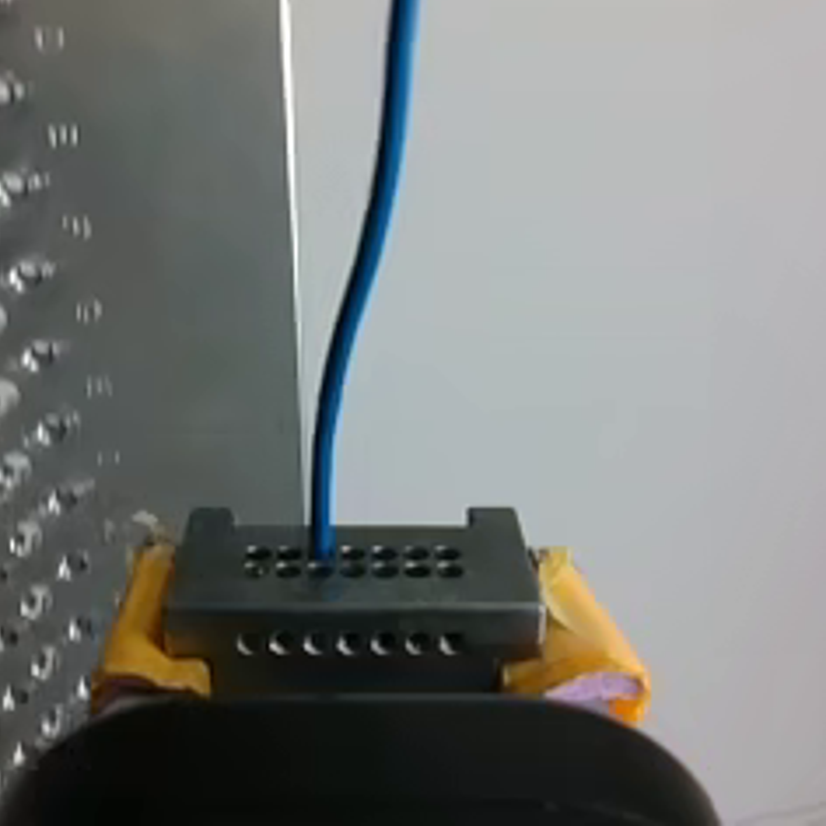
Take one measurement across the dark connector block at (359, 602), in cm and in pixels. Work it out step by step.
True size: about 4.0 cm
Opposite edges: (166, 602), (540, 602)
Size in pixels = 540 - 166 = 374 px
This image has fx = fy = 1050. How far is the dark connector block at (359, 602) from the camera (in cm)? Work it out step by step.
Distance = focal length * true size / size in pixels = 1050 * 4.0 / 374 = 11.2 cm
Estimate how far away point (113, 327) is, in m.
0.25
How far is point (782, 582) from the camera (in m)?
1.20
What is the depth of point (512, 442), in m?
1.05
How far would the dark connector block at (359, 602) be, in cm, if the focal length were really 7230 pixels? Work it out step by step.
Distance = focal length * true size / size in pixels = 7230 * 4.0 / 374 = 77.3 cm
